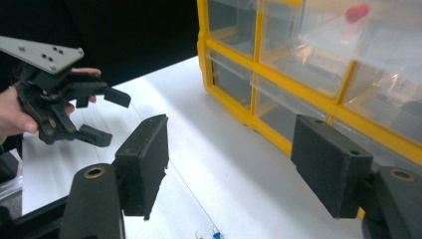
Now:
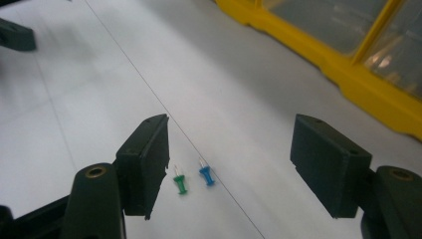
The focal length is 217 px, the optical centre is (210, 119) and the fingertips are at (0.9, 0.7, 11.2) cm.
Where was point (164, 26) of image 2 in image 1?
[187, 122]
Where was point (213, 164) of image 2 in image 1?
[223, 230]
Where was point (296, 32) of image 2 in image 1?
[278, 136]
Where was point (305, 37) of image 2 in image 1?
[284, 140]
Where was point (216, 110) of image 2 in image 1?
[224, 189]
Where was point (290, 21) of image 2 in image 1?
[273, 128]
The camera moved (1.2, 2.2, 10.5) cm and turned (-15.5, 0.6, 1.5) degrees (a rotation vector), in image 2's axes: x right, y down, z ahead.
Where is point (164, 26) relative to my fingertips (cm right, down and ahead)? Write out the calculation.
Same point in image 1: (187, 122)
Lens distortion: small
Without the rotation = (187, 122) rotated by (15.5, -0.6, -1.5) degrees = (183, 63)
Parallax in y = 63 - 26 = 37 px
Pixels from centre = 63 - 119 = -56 px
Depth = (focal length * move down - pixels from centre * move ahead) / parallax = (217 * 2.2 - (-56) * 10.5) / 37 = (477.4 - (-588)) / 37 = 1065.4 / 37 = 28.8 cm
Right of the camera = (x - centre x) * depth / focal length = (164 - 210) * 28.8 / 217 = -6.1 cm
Down from the camera = (y - centre y) * depth / focal length = (26 - 119) * 28.8 / 217 = -12.3 cm
Offset = (right, down, depth) - fingertips = (-6.1, -12.3, 28.8) - (0.9, 0.7, 11.2) = (-7.0, -13.0, 17.6) cm
Between the fingers? no
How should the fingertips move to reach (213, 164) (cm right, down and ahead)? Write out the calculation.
Same point in image 1: (223, 230)
Lens distortion: small
Without the rotation = (223, 230) rotated by (15.5, -0.6, -1.5) degrees = (222, 163)
Parallax in x = 222 - 213 = 9 px, too small to triangulate
Depth: about 17.5 cm
Right of the camera = (x - centre x) * depth / focal length = (213 - 210) * 17.5 / 217 = 0.2 cm
Down from the camera = (y - centre y) * depth / focal length = (164 - 119) * 17.5 / 217 = 3.6 cm
Offset = (right, down, depth) - fingertips = (0.2, 3.6, 17.5) - (0.9, 0.7, 11.2) = (-0.7, 2.9, 6.3) cm
Between the fingers? no
